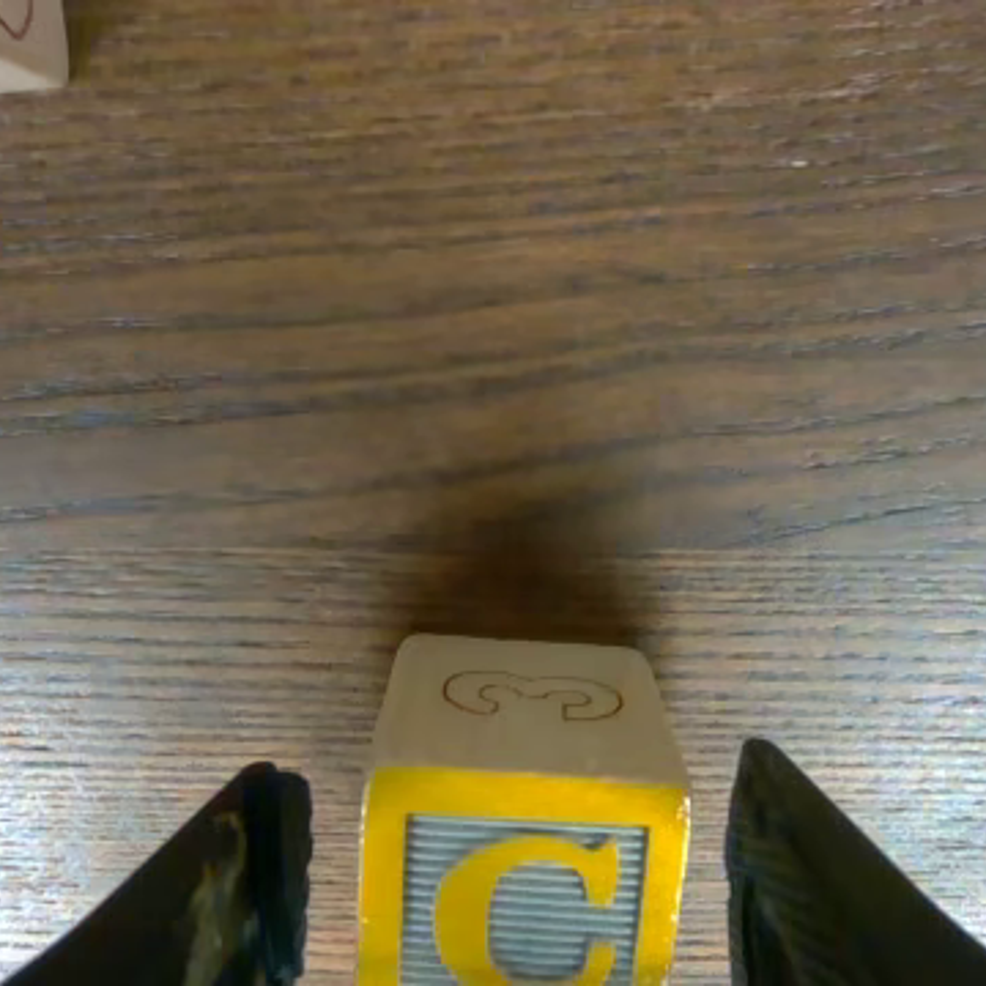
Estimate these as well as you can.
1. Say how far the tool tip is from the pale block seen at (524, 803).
1.7 cm
